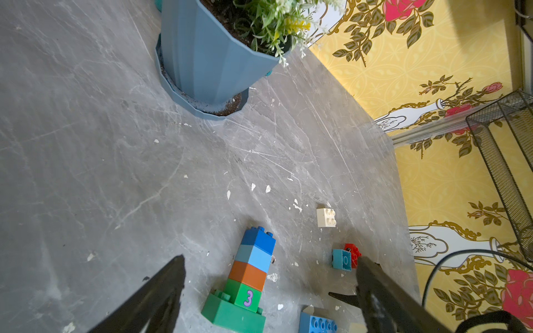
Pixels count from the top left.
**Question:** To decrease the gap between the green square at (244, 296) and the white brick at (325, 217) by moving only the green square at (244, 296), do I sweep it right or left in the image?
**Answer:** right

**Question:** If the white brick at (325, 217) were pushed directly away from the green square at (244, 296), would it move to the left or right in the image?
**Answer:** right

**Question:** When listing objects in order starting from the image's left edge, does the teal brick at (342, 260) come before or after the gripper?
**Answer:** after

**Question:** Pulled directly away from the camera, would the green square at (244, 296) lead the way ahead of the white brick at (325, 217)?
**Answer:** no

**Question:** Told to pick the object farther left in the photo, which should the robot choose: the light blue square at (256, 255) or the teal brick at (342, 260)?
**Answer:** the light blue square

